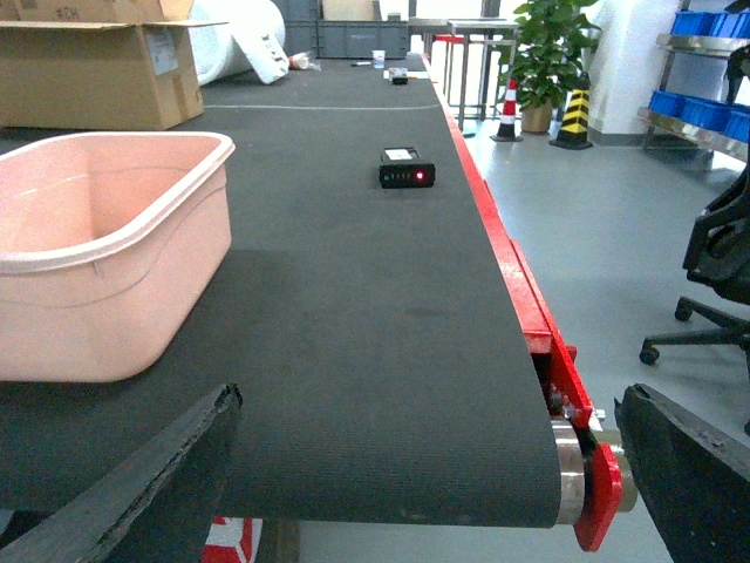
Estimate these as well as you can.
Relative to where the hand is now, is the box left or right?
left
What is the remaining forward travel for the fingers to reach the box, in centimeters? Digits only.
21.2
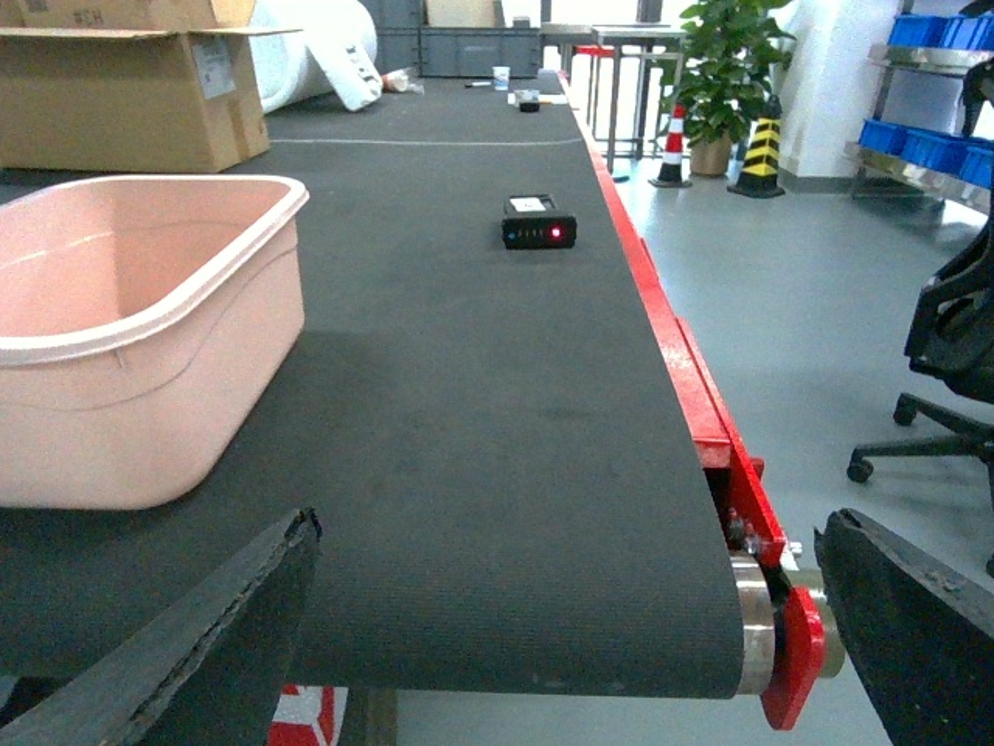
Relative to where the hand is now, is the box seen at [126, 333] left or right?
left
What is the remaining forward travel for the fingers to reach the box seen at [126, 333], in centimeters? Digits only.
20.2
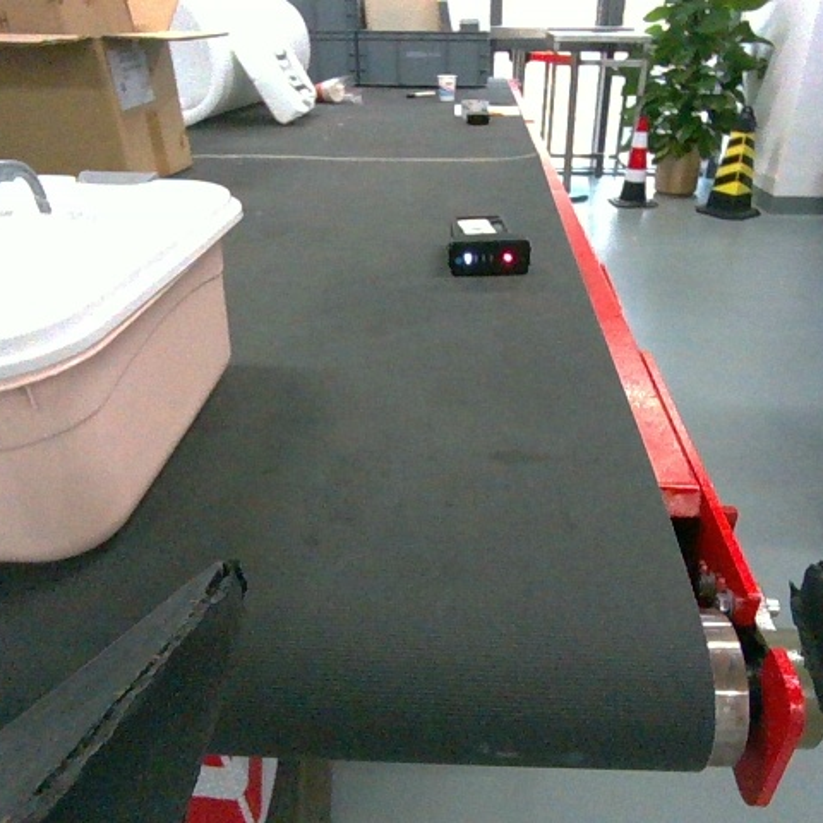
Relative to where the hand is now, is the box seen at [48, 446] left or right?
left
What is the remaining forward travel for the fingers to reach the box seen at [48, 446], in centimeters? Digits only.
21.7
